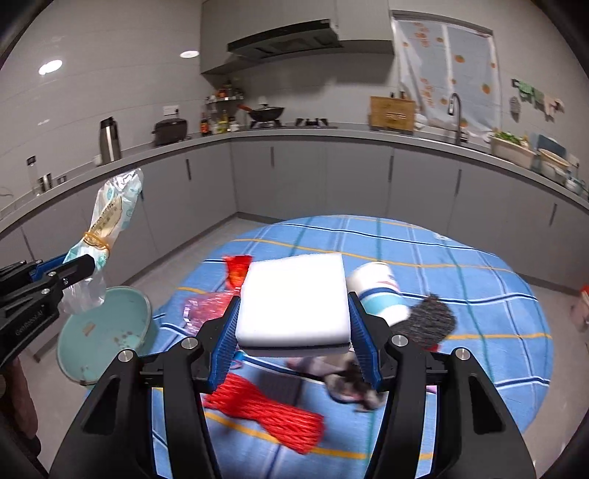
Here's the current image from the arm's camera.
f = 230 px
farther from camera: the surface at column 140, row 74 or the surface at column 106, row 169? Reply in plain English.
The surface at column 140, row 74 is further away.
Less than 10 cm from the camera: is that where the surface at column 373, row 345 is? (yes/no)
Yes.
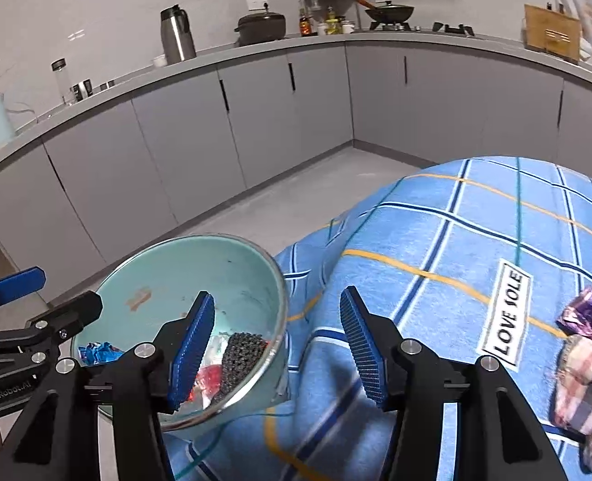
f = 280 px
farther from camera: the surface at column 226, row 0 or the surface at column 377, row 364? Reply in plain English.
The surface at column 226, row 0 is further away.
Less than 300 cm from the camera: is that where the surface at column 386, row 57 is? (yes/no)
Yes.
